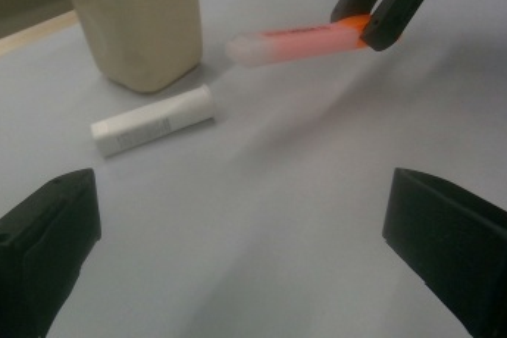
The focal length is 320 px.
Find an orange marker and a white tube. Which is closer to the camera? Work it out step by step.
Orange marker: at (254, 49), depth ≈ 17.3 cm
White tube: at (138, 127), depth ≈ 22.1 cm
Depths: 17.3 < 22.1
Closer to the camera: orange marker
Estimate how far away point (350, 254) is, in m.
0.166
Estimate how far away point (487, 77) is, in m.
0.260
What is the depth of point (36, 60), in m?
0.331
